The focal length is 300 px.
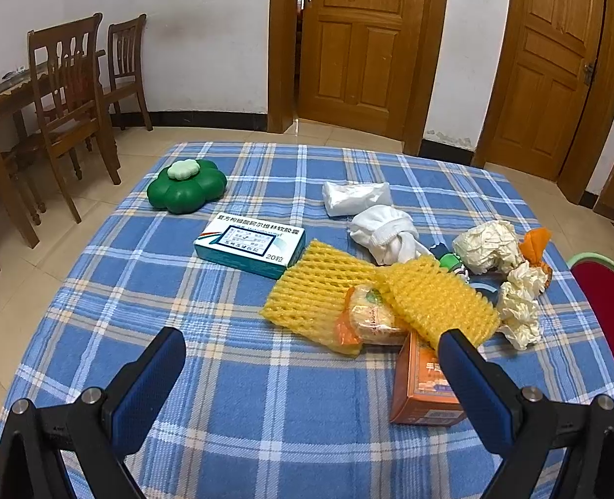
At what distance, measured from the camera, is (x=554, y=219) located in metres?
1.358

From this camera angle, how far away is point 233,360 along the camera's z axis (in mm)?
198

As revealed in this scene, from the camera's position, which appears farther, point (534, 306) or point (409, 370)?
point (534, 306)

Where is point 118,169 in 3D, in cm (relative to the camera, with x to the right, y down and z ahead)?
(-115.5, -48.3, 154.5)

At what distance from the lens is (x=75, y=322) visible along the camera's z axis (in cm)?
20.3

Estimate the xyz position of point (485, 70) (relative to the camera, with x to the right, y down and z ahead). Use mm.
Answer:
(998, -1003, 1261)

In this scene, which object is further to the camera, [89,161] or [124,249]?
[89,161]

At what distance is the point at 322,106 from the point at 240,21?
83.9cm

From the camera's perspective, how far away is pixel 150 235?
0.287 m

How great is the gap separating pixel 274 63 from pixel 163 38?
0.857m

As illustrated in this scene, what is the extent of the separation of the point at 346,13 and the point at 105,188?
1.799m

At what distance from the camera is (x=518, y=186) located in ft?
5.229

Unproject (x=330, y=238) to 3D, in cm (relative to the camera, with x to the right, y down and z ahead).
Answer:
(2.3, -1.1, 29.4)

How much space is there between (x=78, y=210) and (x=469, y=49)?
7.466ft

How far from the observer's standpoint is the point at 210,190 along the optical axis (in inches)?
12.77

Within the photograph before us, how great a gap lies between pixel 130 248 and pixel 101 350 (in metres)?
0.118

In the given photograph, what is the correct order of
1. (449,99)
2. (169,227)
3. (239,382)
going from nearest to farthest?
1. (239,382)
2. (169,227)
3. (449,99)

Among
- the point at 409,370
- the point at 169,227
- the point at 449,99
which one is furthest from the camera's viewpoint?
the point at 449,99

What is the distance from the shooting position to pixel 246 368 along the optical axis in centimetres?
19.4

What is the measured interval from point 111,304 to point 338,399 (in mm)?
202

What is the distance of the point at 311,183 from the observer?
1.219ft

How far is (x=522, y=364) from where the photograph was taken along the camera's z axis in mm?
188

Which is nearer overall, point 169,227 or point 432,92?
point 169,227
